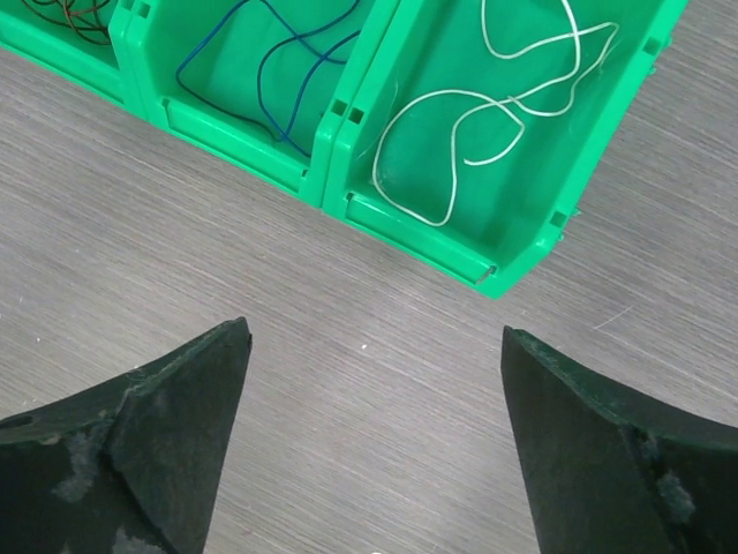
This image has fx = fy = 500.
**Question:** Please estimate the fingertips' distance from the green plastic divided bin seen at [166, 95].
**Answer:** About 228 mm.

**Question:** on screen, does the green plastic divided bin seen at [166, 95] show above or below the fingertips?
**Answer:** Above.

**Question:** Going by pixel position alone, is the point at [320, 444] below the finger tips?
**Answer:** Yes.

